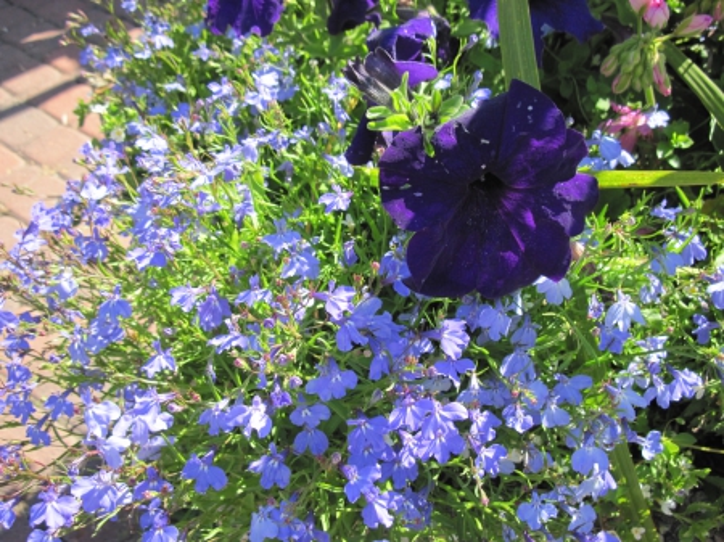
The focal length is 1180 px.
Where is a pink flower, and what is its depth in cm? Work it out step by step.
Pixel: (633, 124)
Opposite edges: (602, 129), (666, 119)
Apparent size = √((666 − 602)² + (129 − 119)²) = 65 px
Actual size ≈ 3.0 cm
Depth = focal length × actual size ÷ apparent size = 1180 × 3.0 ÷ 65 = 54.5 cm
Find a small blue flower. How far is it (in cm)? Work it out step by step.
Pixel: (53, 509)
Opposite edges: (31, 513), (79, 504)
Apparent size = √((79 − 31)² + (513 − 504)²) = 49 px
Actual size ≈ 1.9 cm
Depth = focal length × actual size ÷ apparent size = 1180 × 1.9 ÷ 49 = 45.8 cm
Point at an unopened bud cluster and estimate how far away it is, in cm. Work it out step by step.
Pixel: (637, 66)
Opposite edges: (607, 57), (668, 76)
Apparent size = √((668 − 607)² + (76 − 57)²) = 64 px
Actual size ≈ 2.7 cm
Depth = focal length × actual size ÷ apparent size = 1180 × 2.7 ÷ 64 = 49.8 cm
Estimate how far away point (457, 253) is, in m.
0.43
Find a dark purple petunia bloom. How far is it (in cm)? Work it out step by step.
Pixel: (489, 197)
Opposite edges: (407, 264), (575, 131)
Apparent size = √((575 − 407)² + (264 − 131)²) = 214 px
Actual size ≈ 7.8 cm
Depth = focal length × actual size ÷ apparent size = 1180 × 7.8 ÷ 214 = 43.0 cm
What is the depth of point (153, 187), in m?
0.49
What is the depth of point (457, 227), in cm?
43.5
